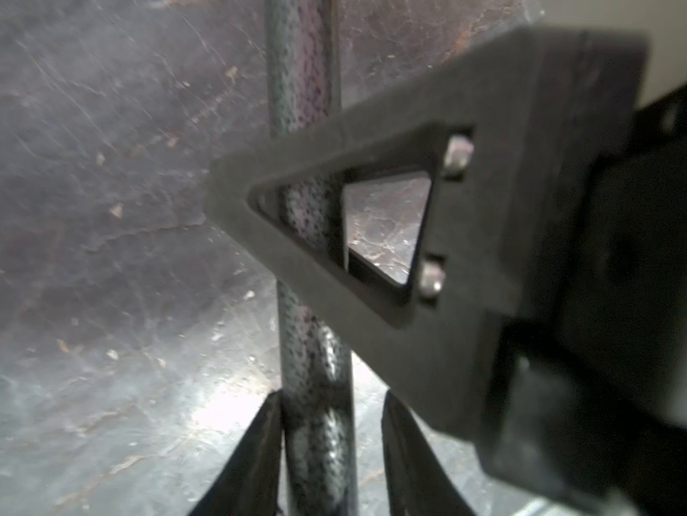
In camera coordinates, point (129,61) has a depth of 0.135 meters.
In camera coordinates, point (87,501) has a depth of 0.142 meters.
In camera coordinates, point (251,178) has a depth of 0.075 meters.
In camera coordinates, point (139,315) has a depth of 0.144 meters.
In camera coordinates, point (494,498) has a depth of 0.226 meters.
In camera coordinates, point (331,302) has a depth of 0.064 meters.
